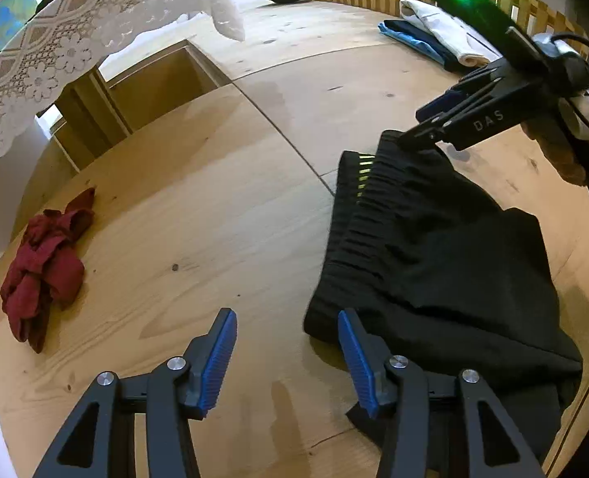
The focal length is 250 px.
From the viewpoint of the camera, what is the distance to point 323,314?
0.140 m

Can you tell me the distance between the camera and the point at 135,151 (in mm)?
293

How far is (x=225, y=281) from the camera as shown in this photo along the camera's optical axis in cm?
18.4

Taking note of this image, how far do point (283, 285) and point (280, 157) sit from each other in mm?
129

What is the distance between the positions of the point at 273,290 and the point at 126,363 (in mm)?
140

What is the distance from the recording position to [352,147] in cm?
23.5

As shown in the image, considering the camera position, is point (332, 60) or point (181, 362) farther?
point (332, 60)

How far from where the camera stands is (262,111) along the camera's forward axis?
0.287 meters

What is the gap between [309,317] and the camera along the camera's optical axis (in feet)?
0.467

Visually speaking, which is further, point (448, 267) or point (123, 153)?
point (123, 153)

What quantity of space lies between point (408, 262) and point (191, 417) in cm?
14.8

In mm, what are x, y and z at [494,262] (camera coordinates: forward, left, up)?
(144, -148, -16)

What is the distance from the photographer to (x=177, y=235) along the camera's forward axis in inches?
8.30

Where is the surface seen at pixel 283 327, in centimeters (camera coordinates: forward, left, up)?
(16.2, 0.7, -5.9)

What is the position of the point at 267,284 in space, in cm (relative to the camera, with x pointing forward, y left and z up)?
(17.9, 1.9, -3.3)

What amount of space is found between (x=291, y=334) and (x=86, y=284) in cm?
22.0

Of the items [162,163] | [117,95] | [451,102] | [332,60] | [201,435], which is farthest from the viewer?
[117,95]

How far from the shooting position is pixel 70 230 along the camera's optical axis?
207mm

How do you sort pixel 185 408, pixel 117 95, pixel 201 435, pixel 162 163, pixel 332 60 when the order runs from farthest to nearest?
pixel 117 95 → pixel 332 60 → pixel 162 163 → pixel 201 435 → pixel 185 408

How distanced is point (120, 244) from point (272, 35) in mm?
589

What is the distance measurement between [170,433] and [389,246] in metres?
0.154

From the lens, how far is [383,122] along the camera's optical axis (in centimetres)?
25.2

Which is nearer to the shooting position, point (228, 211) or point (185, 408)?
point (185, 408)
